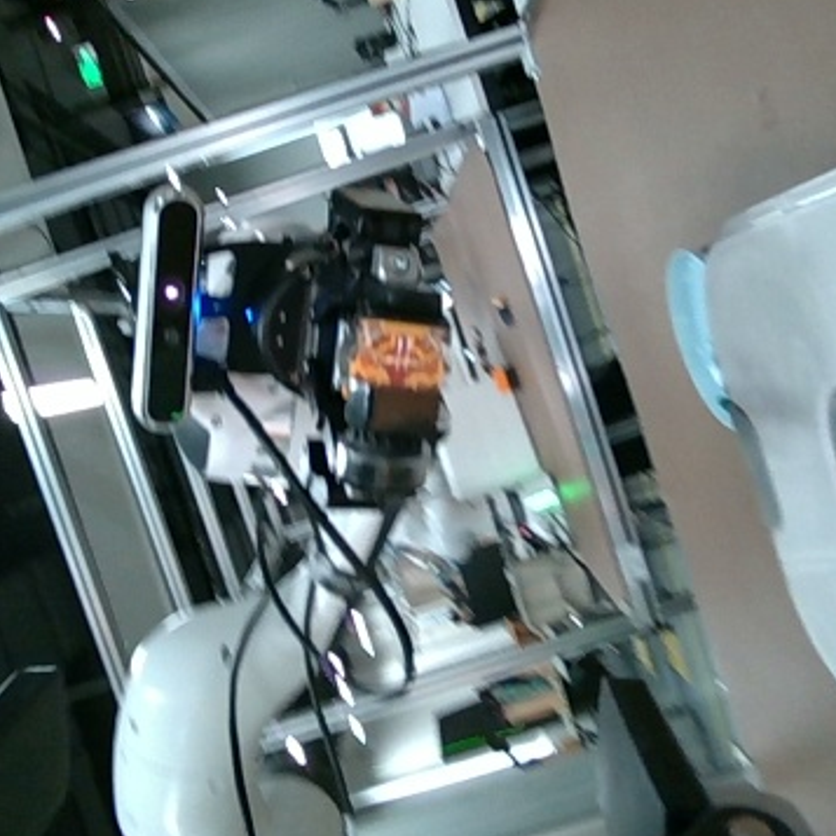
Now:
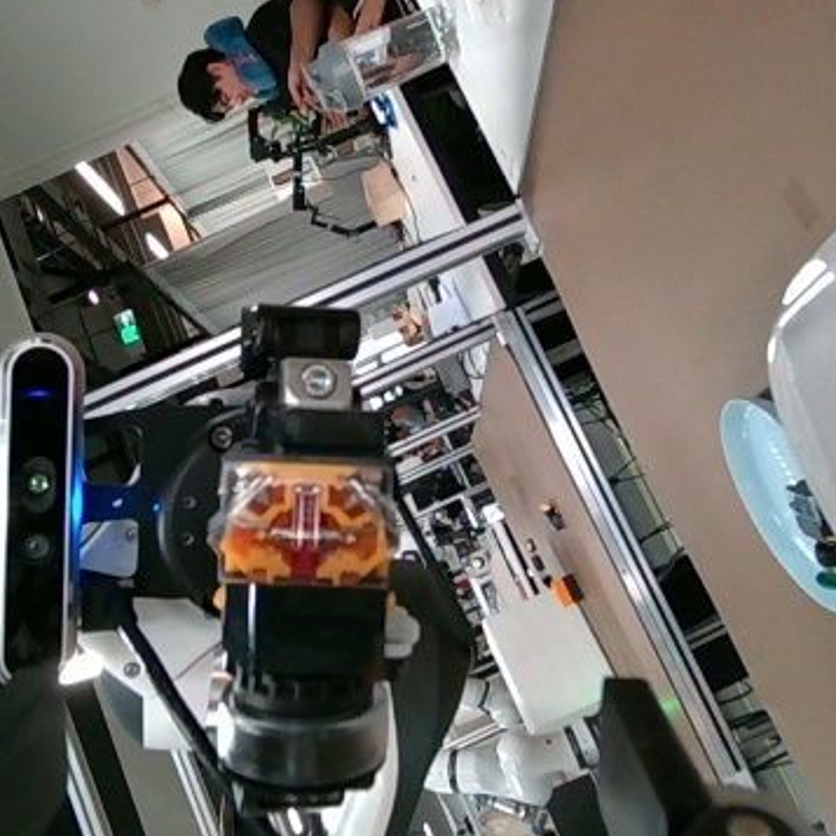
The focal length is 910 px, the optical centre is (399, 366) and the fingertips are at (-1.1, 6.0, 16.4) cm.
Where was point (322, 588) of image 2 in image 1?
[406, 391]
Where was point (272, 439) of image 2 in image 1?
[374, 300]
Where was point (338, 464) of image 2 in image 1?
[421, 324]
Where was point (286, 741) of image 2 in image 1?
[376, 468]
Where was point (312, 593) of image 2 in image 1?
[400, 393]
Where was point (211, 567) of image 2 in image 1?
[299, 357]
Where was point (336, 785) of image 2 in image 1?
[395, 494]
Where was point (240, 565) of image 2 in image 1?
[362, 374]
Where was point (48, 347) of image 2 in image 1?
[181, 201]
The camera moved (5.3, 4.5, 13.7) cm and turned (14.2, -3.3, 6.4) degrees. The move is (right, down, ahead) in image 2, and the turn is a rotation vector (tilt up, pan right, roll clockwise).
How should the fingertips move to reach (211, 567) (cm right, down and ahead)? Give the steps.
In image 1: (299, 357)
Lens distortion: small
Without the rotation = (299, 357) rotated by (-14.2, 3.3, -6.4) degrees = (362, 595)
Shift in x = 362 − 211 = 151 px
Pixels from centre = 362 − 399 = -37 px
Depth = (focal length × move right − pixels from centre × move ahead) ÷ shift = (910 × 5.3 − (-37) × 13.7) ÷ 151 = (4823 − (-506.9)) ÷ 151 = 5329.9 ÷ 151 = 35.3 cm
Right of the camera = (x − centre x) × depth ÷ focal length = (211 − 399) × 35.3 ÷ 910 = -7.3 cm
Down from the camera = (y − centre y) × depth ÷ focal length = (567 − 366) × 35.3 ÷ 910 = 7.8 cm
Offset = (right, down, depth) − fingertips = (-7.3, 7.8, 35.3) − (-1.1, 6.0, 16.4) = (-6.2, 1.8, 18.9) cm
Would the fingertips close on that exact spot? no
